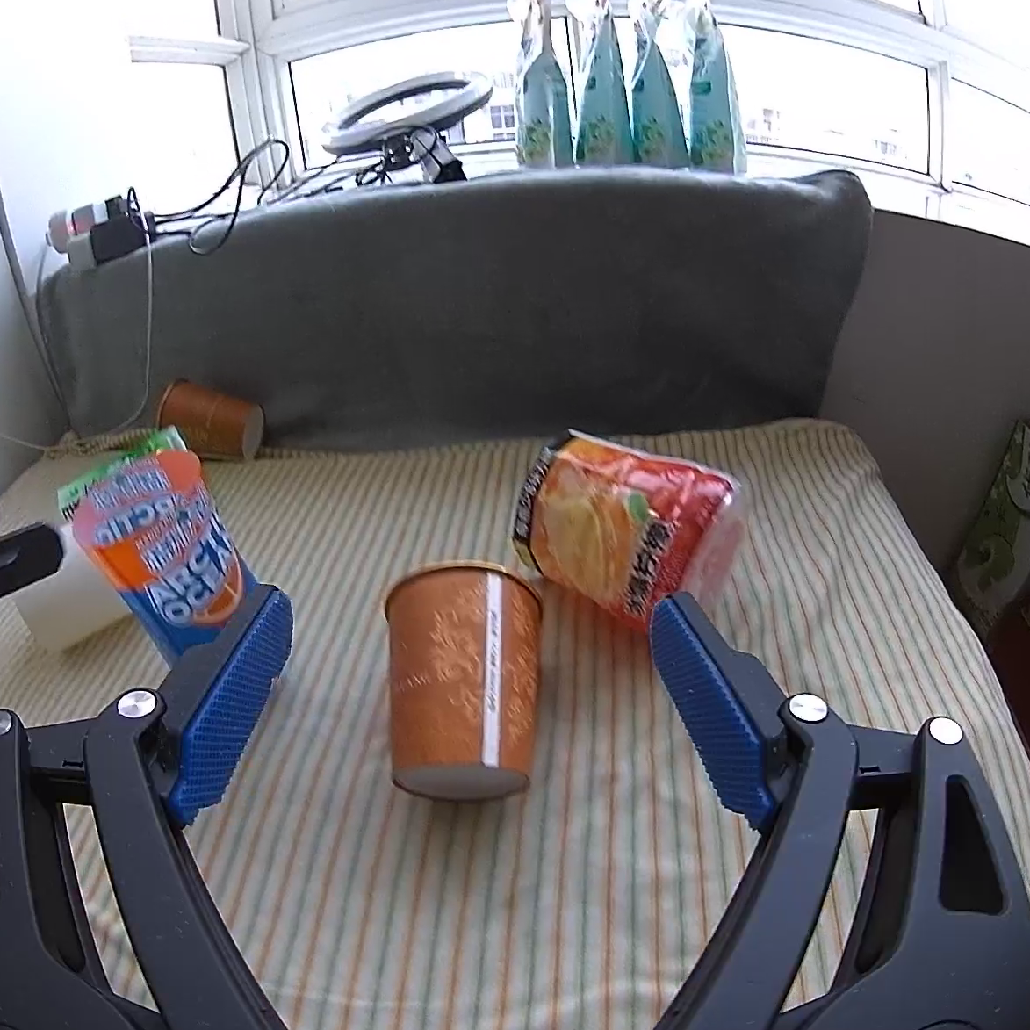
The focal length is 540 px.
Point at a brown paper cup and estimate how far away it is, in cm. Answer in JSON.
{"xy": [464, 680], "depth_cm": 18.2}
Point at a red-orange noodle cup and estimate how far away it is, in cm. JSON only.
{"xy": [627, 538], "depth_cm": 22.0}
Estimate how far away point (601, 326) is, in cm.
40.6
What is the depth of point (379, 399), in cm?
46.3
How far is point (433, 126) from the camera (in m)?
0.553
